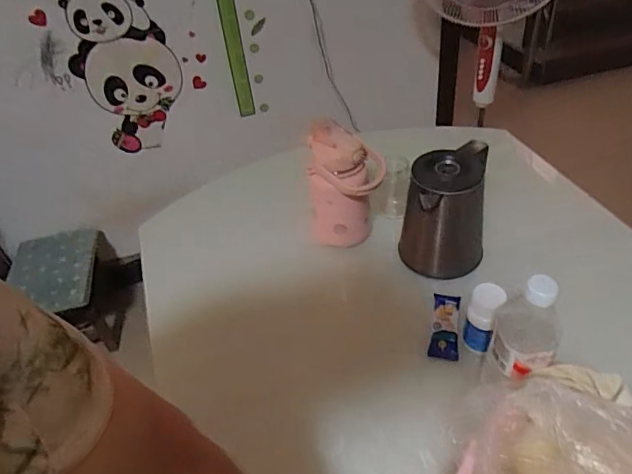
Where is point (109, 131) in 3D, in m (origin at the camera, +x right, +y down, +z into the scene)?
(-0.637, -0.329, 1.585)

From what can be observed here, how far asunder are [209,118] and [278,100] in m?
0.252

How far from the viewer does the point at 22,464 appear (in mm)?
238

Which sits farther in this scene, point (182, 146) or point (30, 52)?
point (182, 146)

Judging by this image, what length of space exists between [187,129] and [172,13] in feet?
1.168

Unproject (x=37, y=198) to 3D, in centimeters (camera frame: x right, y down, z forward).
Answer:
(-90.1, -12.4, 167.8)

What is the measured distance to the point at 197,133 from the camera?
5.442 feet

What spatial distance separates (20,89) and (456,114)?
134.3 cm

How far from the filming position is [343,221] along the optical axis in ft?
2.771

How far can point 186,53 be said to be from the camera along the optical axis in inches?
59.29

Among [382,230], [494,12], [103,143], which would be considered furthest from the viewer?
[103,143]

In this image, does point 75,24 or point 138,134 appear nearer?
point 75,24

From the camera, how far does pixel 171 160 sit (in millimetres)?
1674

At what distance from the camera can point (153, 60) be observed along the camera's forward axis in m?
1.483

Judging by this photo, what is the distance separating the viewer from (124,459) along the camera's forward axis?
35.7cm

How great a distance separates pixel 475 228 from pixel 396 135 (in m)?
0.586

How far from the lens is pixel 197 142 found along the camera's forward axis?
1.669 m

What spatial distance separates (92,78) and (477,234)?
4.046 feet

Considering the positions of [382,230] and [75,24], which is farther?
[75,24]

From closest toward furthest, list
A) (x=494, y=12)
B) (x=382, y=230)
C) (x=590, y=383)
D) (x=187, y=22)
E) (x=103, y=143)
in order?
(x=590, y=383), (x=382, y=230), (x=494, y=12), (x=187, y=22), (x=103, y=143)

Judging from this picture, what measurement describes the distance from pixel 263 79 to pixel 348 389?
115.9 centimetres

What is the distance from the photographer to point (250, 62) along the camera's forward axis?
1.653 metres

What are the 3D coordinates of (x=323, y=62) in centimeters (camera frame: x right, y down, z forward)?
(2.9, -59.3, 167.3)
